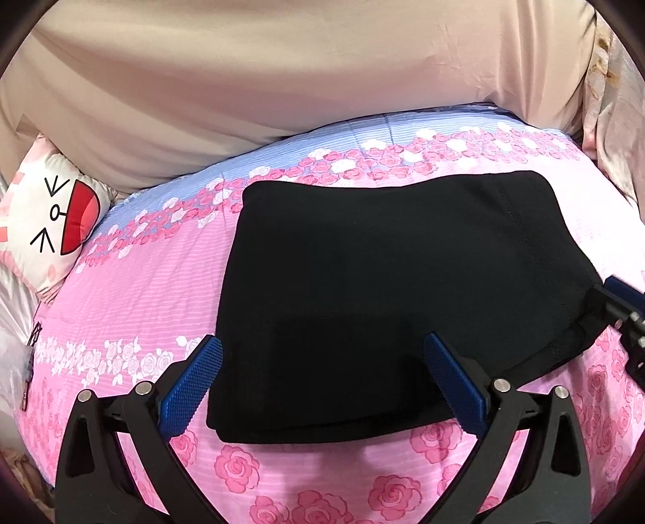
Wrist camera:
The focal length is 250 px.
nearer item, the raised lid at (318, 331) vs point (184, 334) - Not found
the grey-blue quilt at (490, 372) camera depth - No grey-blue quilt in view
